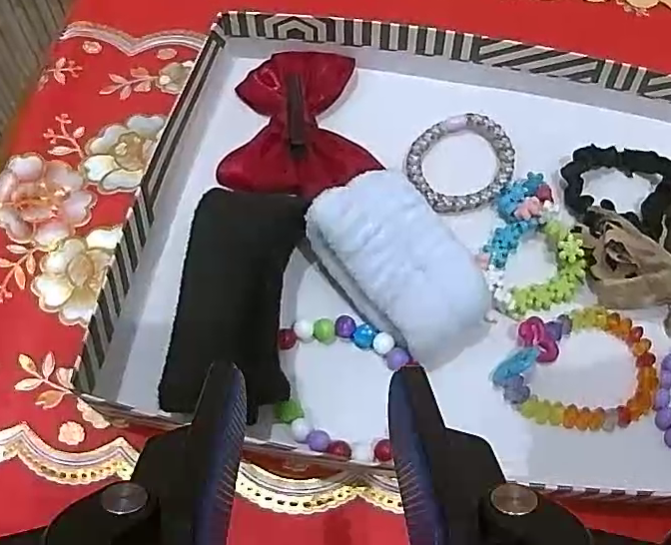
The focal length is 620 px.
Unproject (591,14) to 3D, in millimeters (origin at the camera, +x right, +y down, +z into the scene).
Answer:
(182, -179, 380)

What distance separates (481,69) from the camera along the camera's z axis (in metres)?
0.33

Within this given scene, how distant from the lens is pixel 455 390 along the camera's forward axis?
0.26m

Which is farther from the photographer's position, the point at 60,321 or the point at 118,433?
the point at 60,321

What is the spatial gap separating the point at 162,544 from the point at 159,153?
23.2 cm

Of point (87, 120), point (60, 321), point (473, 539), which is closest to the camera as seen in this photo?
point (473, 539)

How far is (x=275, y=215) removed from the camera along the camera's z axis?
269 mm

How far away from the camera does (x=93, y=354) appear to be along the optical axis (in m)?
0.24

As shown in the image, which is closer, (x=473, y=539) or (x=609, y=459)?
(x=473, y=539)

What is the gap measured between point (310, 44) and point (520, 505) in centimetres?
30.5

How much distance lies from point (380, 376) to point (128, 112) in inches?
8.38

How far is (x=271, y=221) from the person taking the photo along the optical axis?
0.27 metres

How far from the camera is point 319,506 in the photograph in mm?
240

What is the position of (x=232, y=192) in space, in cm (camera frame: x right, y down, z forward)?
(-4.7, -3.7, 27.8)

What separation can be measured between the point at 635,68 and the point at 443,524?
306mm

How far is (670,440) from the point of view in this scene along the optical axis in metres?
0.24

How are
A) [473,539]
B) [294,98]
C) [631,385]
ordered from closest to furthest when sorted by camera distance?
1. [473,539]
2. [631,385]
3. [294,98]

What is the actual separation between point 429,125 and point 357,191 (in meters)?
0.09

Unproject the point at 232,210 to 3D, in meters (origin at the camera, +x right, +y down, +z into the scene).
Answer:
(-0.045, -0.027, 0.267)

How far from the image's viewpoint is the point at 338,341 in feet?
0.89

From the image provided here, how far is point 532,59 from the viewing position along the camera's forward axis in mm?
314

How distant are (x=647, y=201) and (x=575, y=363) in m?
0.10
